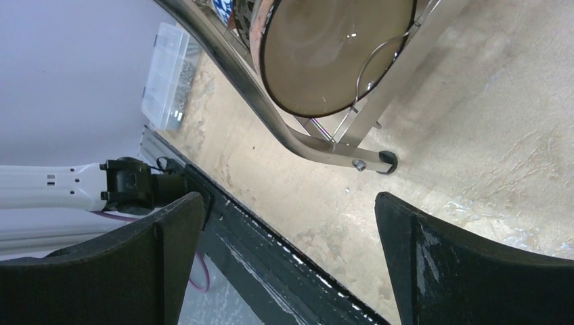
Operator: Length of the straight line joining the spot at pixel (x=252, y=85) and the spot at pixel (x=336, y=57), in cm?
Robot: 14 cm
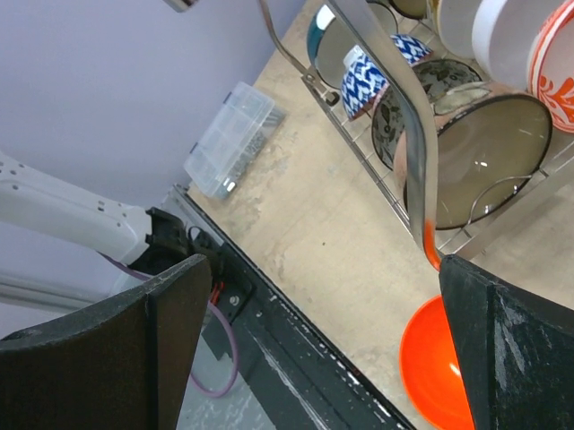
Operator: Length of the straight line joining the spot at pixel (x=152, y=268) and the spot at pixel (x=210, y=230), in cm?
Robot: 18 cm
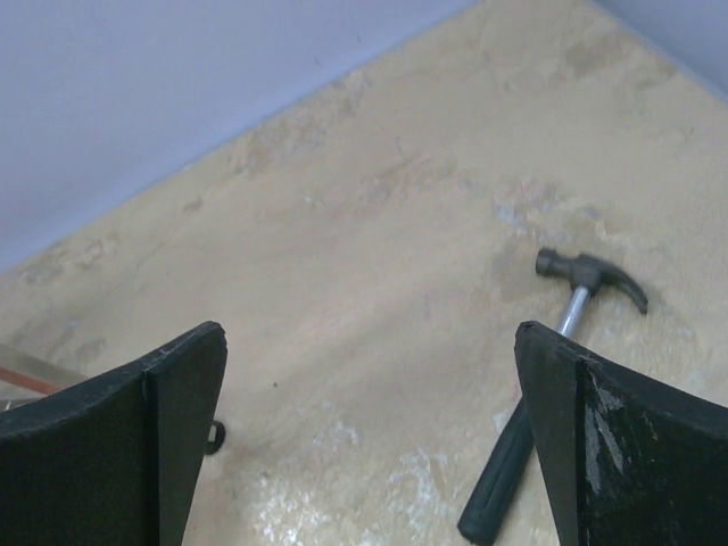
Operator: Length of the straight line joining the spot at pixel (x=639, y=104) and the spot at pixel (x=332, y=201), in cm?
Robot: 24 cm
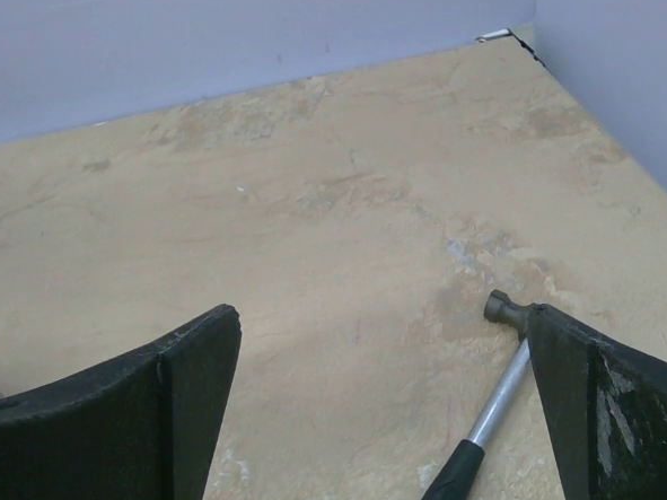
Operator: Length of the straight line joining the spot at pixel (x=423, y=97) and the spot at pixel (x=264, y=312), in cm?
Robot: 25 cm
